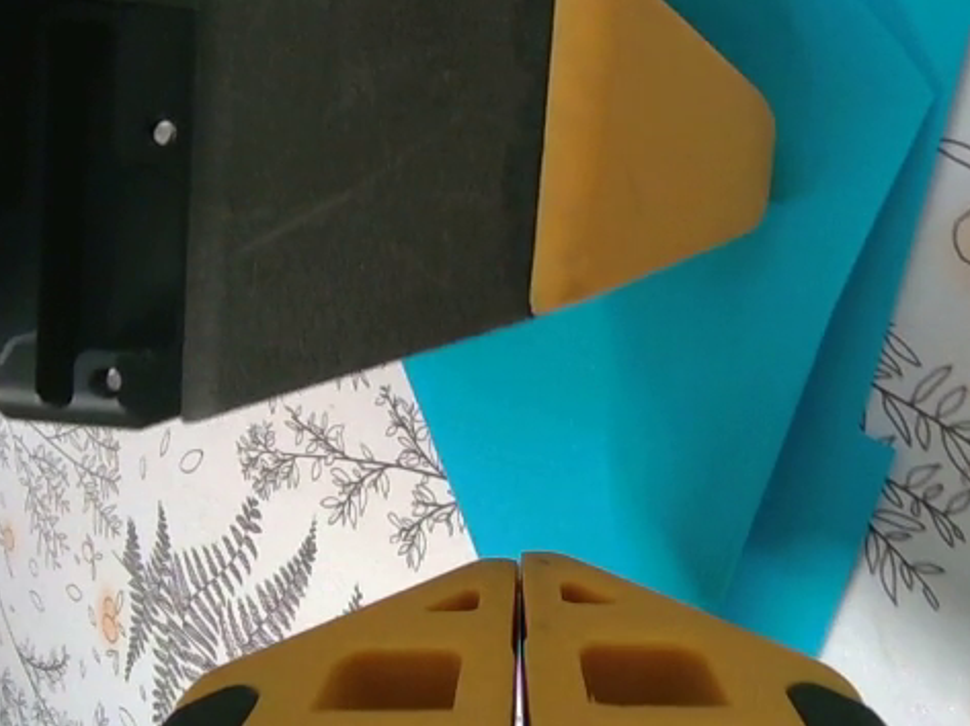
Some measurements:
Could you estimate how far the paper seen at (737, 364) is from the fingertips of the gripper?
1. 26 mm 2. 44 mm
2
